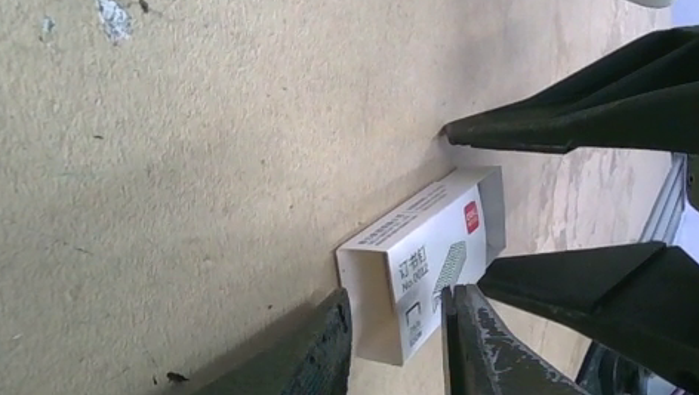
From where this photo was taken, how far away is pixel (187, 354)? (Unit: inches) roughly 4.8in
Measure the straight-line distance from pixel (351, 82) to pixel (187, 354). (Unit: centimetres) roughly 7.5cm
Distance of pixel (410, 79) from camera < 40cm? yes
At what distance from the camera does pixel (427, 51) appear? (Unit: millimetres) roughly 190mm
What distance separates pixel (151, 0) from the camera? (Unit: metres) roughly 0.112m
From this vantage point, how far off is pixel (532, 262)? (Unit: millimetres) roughly 209mm
